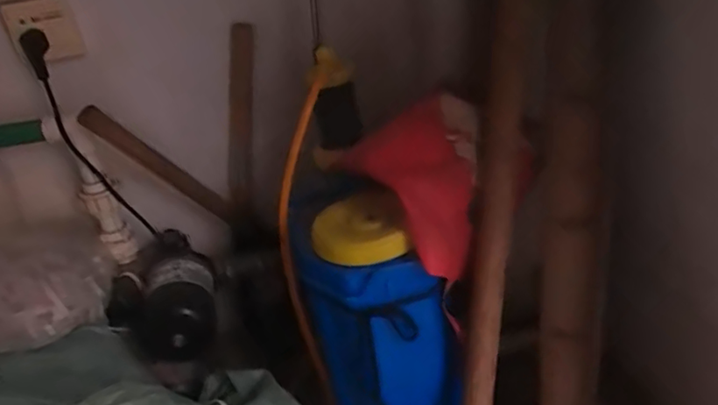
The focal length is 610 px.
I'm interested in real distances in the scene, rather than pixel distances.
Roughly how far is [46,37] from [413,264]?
63.4cm

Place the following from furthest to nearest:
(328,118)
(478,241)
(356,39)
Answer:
(356,39)
(328,118)
(478,241)

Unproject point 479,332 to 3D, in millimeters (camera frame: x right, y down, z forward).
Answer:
(129, 139, 646)

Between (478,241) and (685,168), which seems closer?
(478,241)

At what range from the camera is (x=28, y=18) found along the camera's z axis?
85.2 cm

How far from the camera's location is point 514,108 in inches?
24.84

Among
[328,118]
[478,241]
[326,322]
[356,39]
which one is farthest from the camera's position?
[356,39]

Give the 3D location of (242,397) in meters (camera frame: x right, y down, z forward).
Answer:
(-0.148, 0.248, 0.771)

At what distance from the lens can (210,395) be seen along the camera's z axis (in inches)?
31.31

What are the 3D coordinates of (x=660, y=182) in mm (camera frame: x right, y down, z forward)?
(374, -24, 749)

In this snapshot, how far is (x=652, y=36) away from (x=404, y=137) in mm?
335

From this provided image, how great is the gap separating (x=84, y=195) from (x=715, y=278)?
0.86 m

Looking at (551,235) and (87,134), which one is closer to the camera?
(551,235)

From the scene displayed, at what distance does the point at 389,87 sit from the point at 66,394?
1.960ft

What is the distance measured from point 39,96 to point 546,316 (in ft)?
3.00

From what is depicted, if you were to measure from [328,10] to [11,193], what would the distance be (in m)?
0.58

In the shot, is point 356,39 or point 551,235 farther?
point 356,39

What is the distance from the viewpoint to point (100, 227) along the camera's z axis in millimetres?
943

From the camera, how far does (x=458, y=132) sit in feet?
2.12

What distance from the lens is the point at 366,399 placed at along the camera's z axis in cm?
70.6

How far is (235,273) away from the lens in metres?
1.05

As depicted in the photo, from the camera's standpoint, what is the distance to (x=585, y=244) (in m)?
0.72

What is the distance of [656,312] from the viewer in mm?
765
